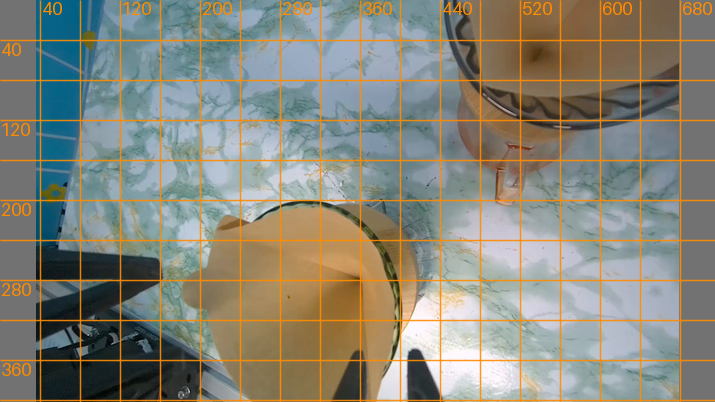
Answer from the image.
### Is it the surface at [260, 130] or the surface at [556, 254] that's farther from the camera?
The surface at [260, 130].

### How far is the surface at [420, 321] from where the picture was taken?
0.274 m.

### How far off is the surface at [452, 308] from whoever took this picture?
0.263 m.

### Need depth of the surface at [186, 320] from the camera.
0.392 m.

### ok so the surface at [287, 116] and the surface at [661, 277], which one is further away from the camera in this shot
The surface at [287, 116].

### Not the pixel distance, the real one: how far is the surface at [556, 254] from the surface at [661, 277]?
0.080 m.

